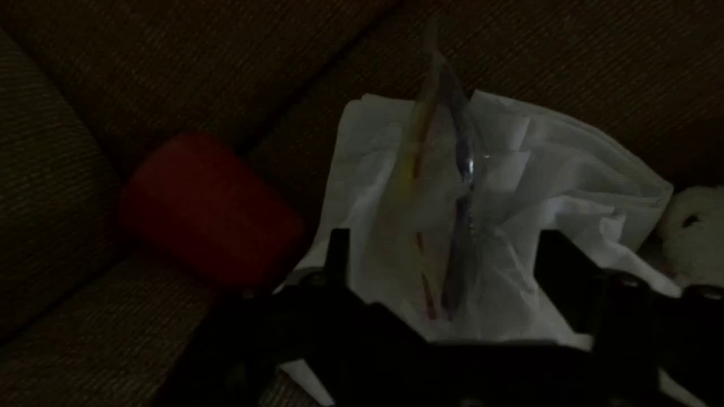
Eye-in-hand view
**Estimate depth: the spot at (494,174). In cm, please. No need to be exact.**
22

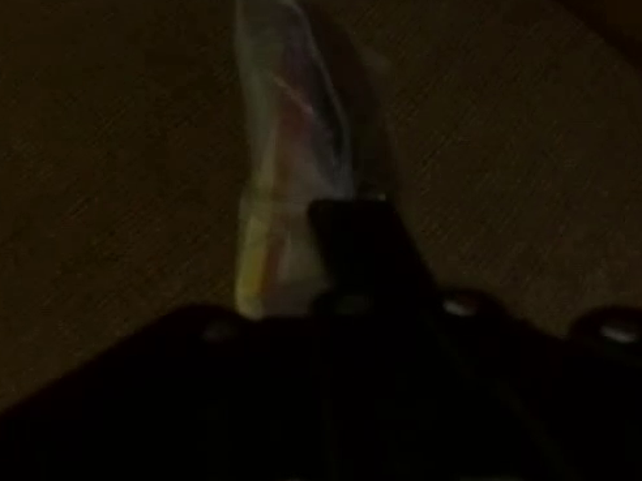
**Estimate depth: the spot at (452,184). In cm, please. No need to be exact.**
47

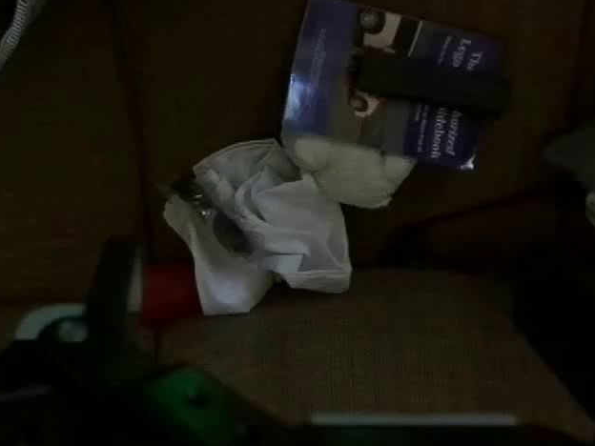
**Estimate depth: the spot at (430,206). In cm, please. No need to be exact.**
89

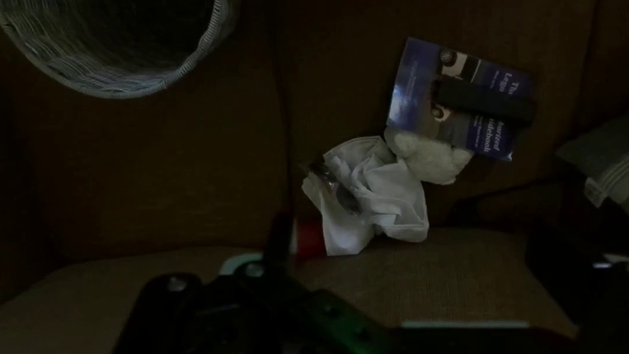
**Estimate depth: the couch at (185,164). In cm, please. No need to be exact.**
85

